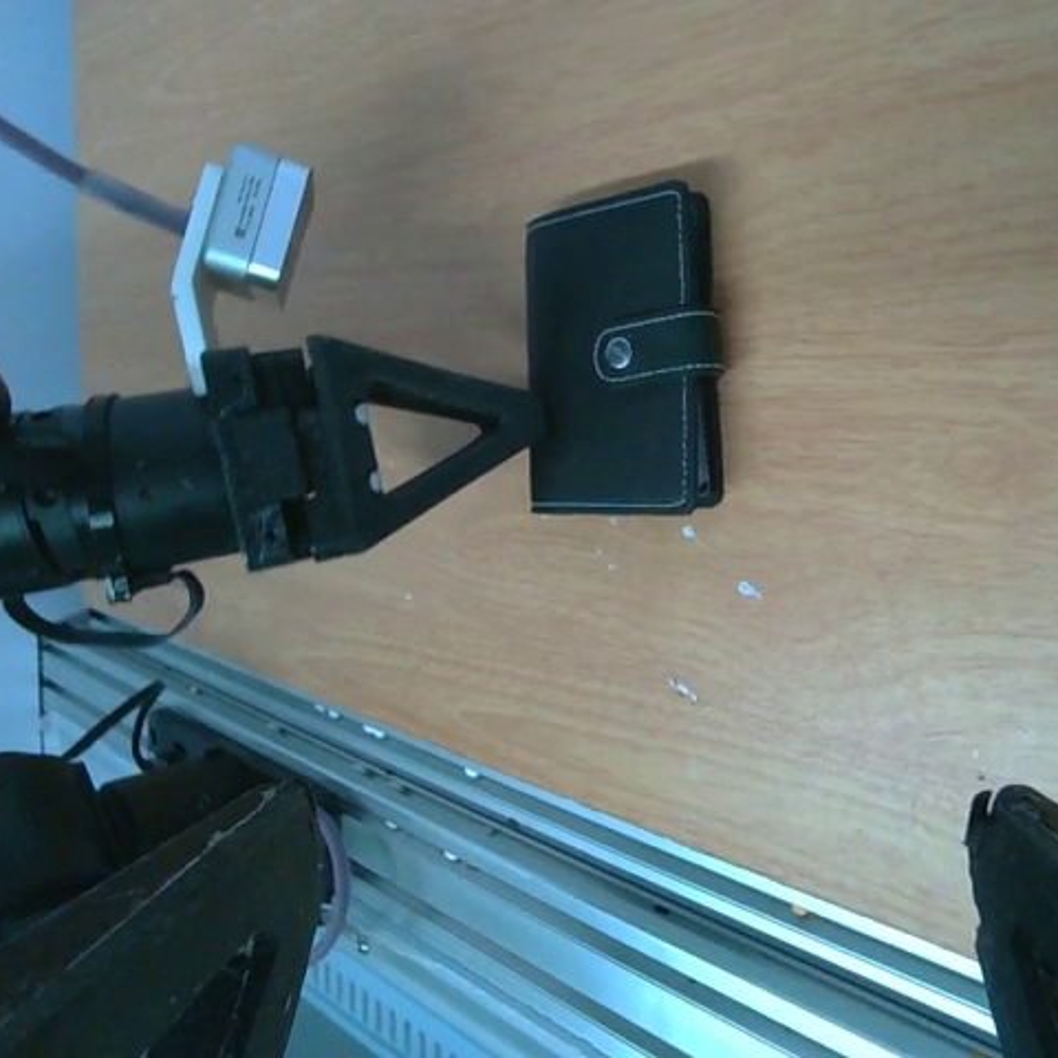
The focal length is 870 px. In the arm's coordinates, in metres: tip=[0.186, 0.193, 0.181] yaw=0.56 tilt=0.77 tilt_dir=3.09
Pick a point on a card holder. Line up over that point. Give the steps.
Card holder: pixel (622, 320)
Spot straight below the gripper: (1045, 628)
Gap right in the picture ≈ -0.125 m
Gap up in the picture ≈ 0.091 m
Picture right, in the arm's axes = (cos(yaw), sin(yaw)) = (cos(0.56), sin(0.56)) = (0.847, 0.531)
Picture up, in the arm's axes = (-sin(yaw), cos(yaw)) = (-0.531, 0.847)
Move = gap right × picture right + gap up × picture up = -0.125 × (0.847, 0.531) + 0.091 × (-0.531, 0.847) = (-0.154, 0.011) m
Goal = tip + move = (0.186, 0.193) + (-0.154, 0.011) = (0.032, 0.204) m
Distance to move = √((-0.154)² + 0.011²) = 0.154 m
Lined up before the move (within 0.02 m)? 0.154 ≥ 0.02, so no
